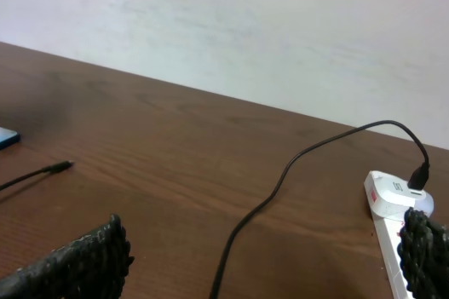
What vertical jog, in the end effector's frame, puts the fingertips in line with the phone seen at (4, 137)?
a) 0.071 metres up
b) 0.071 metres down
b) 0.071 metres down
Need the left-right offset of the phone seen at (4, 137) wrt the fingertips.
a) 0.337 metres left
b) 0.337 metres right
a) 0.337 metres left
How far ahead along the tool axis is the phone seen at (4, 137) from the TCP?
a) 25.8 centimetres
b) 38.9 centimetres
a) 25.8 centimetres
